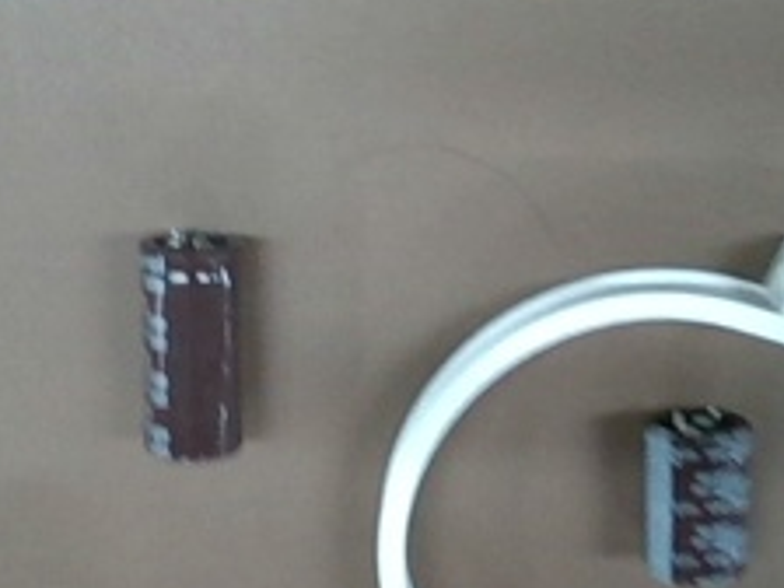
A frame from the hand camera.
Input: If the image were flipped horizontally, which would be further left, the white curved clip or the dark capacitor located at (708,495)?
Output: the dark capacitor
Input: If the white curved clip were mistakenly moved to exactly where the dark capacitor located at (708,495) is, would it shift to the left or right?
Output: right
Input: A scanner reads this picture one horizontal line at a time, beginning with the top line. Which of the brown capacitor located at (197,344) or the white curved clip does it reach first?
Output: the brown capacitor
